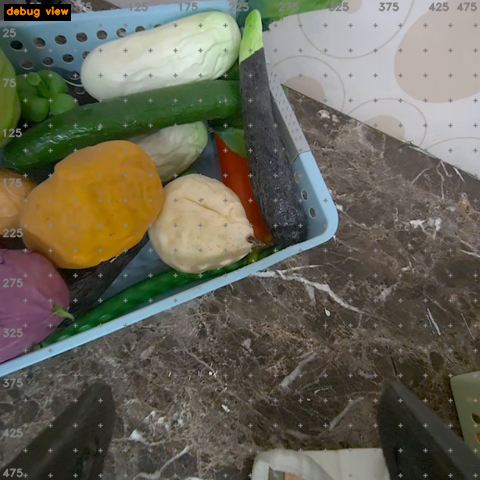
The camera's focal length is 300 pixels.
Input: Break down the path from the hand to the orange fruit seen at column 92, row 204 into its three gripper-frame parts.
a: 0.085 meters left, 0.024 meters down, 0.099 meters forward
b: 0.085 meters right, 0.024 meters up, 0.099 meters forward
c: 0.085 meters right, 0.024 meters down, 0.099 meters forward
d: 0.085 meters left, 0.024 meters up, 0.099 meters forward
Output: d
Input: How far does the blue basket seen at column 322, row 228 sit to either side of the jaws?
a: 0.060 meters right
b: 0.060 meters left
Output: a
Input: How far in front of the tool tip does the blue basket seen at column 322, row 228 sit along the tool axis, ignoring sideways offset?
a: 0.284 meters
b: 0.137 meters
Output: b
